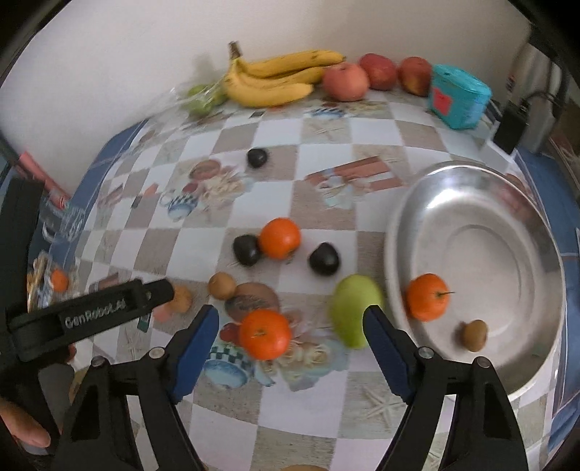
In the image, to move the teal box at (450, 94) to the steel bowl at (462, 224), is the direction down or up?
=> down
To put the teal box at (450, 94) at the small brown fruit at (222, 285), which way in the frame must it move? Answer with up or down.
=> down
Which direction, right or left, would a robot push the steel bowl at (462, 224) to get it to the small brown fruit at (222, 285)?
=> left
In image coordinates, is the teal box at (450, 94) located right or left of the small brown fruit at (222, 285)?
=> right
